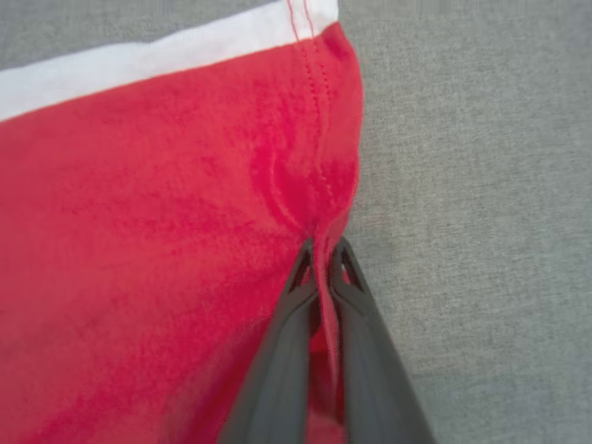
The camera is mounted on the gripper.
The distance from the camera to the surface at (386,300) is 11.7cm.
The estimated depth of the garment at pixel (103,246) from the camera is 11.8cm.
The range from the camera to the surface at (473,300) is 11.7cm.
